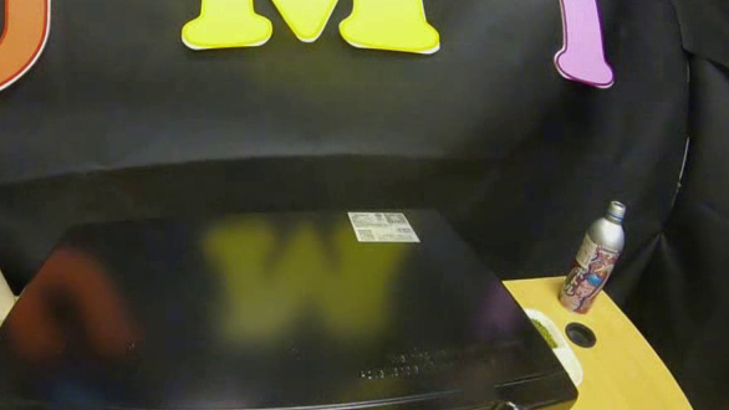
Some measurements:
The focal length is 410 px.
Operator: Tell me whether point <41, 15> is closer to the camera than point <529, 164>.
[a] Yes
[b] No
Robot: a
Operator: does point <345, 61> sit closer to the lens than point <169, 363> does
[a] Yes
[b] No
Robot: b
Operator: Camera distance of point <251, 90>?
[a] 51.2 inches
[b] 17.1 inches
[c] 29.6 inches
Robot: b
